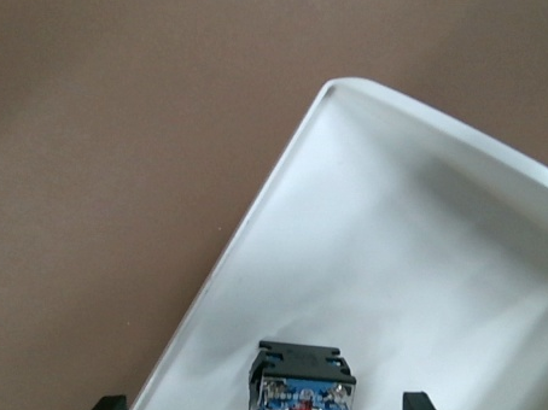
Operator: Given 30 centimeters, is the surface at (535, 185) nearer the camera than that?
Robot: yes
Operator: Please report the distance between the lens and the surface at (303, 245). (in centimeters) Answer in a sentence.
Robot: The surface at (303, 245) appears at a camera distance of 17.3 centimeters.
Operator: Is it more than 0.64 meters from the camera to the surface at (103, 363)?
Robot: no
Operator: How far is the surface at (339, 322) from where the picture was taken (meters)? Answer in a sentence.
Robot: In camera coordinates, the surface at (339, 322) has a depth of 0.180 meters.
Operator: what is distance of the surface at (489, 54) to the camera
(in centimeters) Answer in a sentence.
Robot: The z-distance from the camera to the surface at (489, 54) is 31.7 centimeters.
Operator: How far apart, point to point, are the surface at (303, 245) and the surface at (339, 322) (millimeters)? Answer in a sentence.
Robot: The surface at (339, 322) lies at a distance from the surface at (303, 245) of about 35 millimeters.
